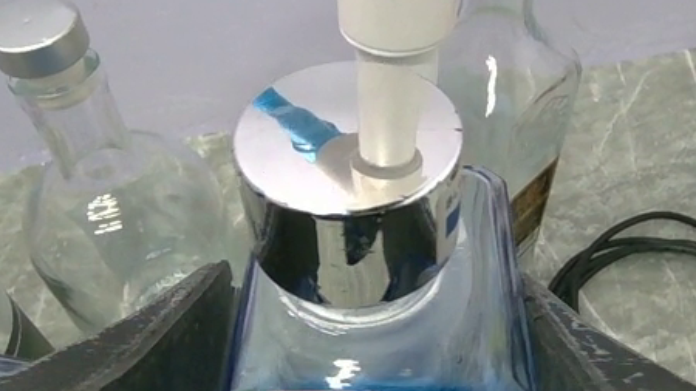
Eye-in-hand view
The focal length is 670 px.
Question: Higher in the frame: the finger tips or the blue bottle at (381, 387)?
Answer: the finger tips

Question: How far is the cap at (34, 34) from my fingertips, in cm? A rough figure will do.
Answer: 16 cm

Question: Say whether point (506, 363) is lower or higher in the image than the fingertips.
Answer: lower

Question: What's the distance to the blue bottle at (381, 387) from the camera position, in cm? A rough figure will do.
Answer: 11 cm

